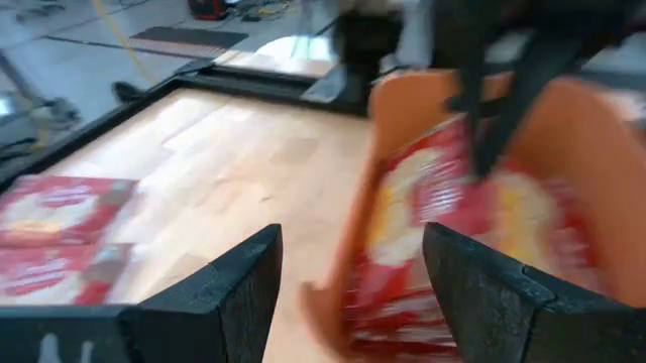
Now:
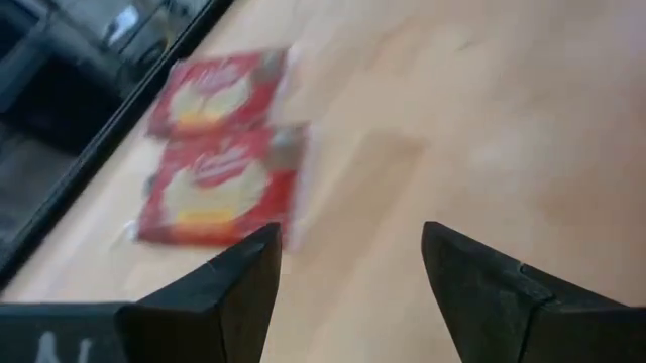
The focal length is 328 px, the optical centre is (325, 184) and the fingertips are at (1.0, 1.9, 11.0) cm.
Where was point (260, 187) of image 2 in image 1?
[73, 296]
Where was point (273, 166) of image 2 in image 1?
[91, 278]
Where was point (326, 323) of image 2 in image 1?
out of view
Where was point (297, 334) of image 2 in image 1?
out of view
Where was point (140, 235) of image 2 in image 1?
out of view
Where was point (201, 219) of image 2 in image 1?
out of view
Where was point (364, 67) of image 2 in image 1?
[195, 204]
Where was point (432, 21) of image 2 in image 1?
[251, 177]
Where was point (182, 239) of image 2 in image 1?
out of view
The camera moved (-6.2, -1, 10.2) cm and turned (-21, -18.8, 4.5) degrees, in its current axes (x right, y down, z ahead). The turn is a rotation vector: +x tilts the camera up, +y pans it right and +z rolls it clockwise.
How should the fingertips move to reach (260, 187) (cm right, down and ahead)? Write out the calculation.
Same point in image 1: (73, 296)
Lens distortion: small, but the parallax is too slight for a reliable depth
Depth ≈ 25.7 cm
Right of the camera = (x − centre x) × depth / focal length = (260 − 325) × 25.7 / 328 = -5.1 cm
Down from the camera = (y − centre y) × depth / focal length = (187 − 184) × 25.7 / 328 = 0.2 cm
From the fingertips = (right, down, depth) − fingertips = (-5.1, 0.2, 25.7) − (1.0, 1.9, 11.0) = (-6.1, -1.7, 14.7) cm
Would closing now pinch that exact spot? no
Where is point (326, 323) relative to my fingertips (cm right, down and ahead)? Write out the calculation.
Same point in image 1: out of view, so can't triangulate
Depth ≈ 20.6 cm
Right of the camera = (x − centre x) × depth / focal length = (326 − 325) × 20.6 / 328 = 0.1 cm
Down from the camera = (y − centre y) × depth / focal length = (323 − 184) × 20.6 / 328 = 8.7 cm
From the fingertips = (right, down, depth) − fingertips = (0.1, 8.7, 20.6) − (1.0, 1.9, 11.0) = (-0.9, 6.8, 9.6) cm
Would closing now pinch that exact spot? no
